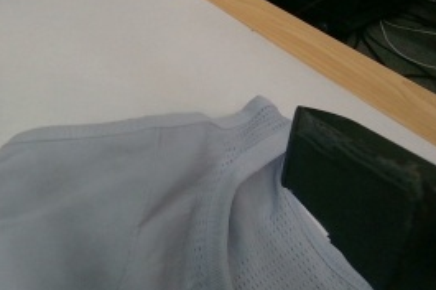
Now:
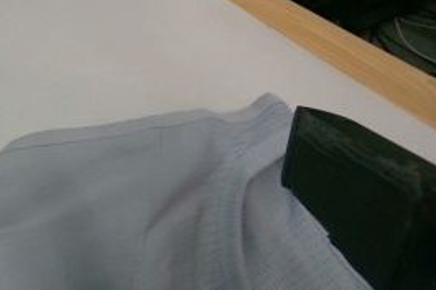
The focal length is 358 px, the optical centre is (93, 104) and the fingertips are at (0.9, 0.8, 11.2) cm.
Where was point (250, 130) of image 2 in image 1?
[241, 135]
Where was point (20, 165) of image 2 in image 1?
[22, 160]
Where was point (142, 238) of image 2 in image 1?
[136, 231]
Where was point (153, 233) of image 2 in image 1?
[147, 227]
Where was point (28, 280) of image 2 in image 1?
[31, 267]
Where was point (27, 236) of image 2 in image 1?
[30, 226]
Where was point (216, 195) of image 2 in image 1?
[208, 195]
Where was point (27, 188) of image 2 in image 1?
[29, 181]
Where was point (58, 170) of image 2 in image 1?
[57, 166]
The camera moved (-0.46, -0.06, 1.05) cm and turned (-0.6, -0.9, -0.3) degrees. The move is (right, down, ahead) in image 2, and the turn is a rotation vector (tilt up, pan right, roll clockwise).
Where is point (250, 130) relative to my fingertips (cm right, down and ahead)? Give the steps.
In image 1: (241, 135)
Lens distortion: small
With the camera's turn undone = (241, 135) rotated by (0.6, 0.9, 0.3) degrees = (247, 132)
Disparity in x = 247 - 250 = -3 px, too small to triangulate
Depth by eye ≈ 22.7 cm
Right of the camera = (x - centre x) * depth / focal length = (250 - 93) * 22.7 / 358 = 10.0 cm
Down from the camera = (y - centre y) * depth / focal length = (130 - 104) * 22.7 / 358 = 1.6 cm
From the fingertips = (right, down, depth) - fingertips = (10.0, 1.6, 22.7) - (0.9, 0.8, 11.2) = (9.1, 0.8, 11.5) cm
Between the fingers? no
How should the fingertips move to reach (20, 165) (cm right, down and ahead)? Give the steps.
In image 1: (22, 160)
Lens distortion: small
With the camera's turn undone = (22, 160) rotated by (0.6, 0.9, 0.3) degrees = (28, 156)
Disparity in y = 156 - 165 = -9 px, too small to triangulate
Depth by eye ≈ 19.5 cm
Right of the camera = (x - centre x) * depth / focal length = (20 - 93) * 19.5 / 358 = -4.0 cm
Down from the camera = (y - centre y) * depth / focal length = (165 - 104) * 19.5 / 358 = 3.3 cm
From the fingertips = (right, down, depth) - fingertips = (-4.0, 3.3, 19.5) - (0.9, 0.8, 11.2) = (-4.9, 2.5, 8.3) cm
Between the fingers? no
